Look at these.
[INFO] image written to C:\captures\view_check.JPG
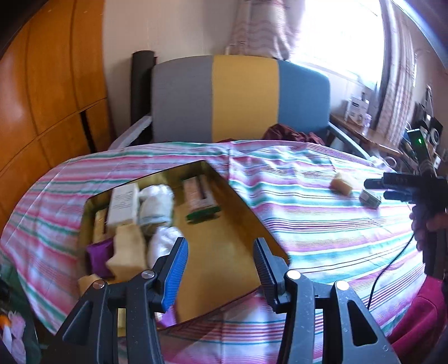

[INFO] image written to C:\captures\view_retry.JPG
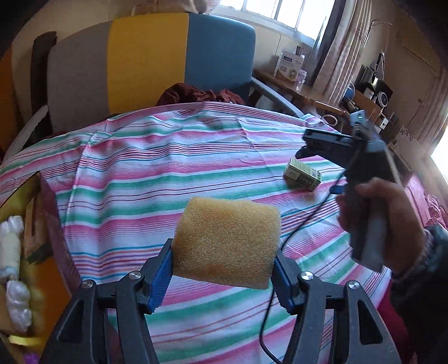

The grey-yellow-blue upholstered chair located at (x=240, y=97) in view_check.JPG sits 0.85 m from the camera.
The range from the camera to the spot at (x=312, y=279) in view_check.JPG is 0.21 m.
